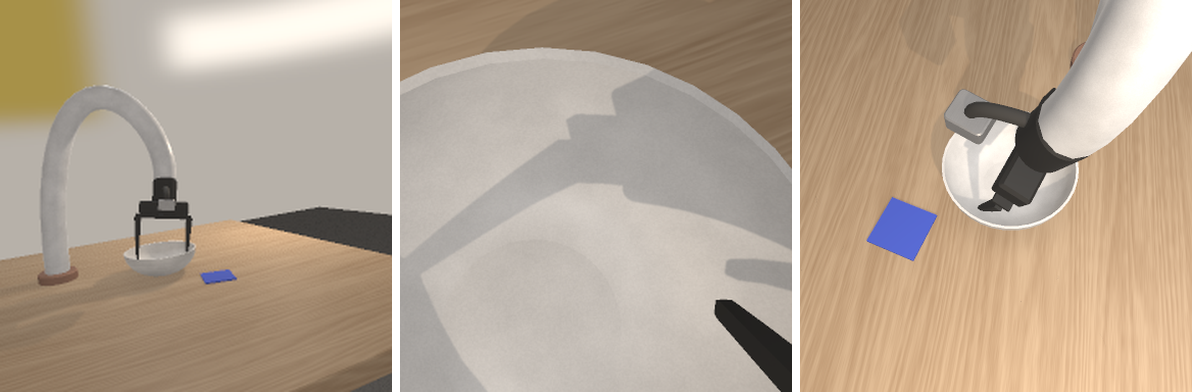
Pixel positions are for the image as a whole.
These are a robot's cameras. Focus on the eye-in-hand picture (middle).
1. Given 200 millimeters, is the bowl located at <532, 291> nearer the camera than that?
yes
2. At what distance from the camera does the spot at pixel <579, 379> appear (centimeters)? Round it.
Looks like 14 centimeters.
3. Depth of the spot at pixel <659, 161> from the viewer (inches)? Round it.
Looks like 5 inches.
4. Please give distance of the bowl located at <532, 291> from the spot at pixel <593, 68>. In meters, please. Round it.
Somewhere around 0.08 meters.
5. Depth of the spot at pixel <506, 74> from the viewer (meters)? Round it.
It's about 0.10 meters away.
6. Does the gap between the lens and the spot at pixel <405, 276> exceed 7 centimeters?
yes
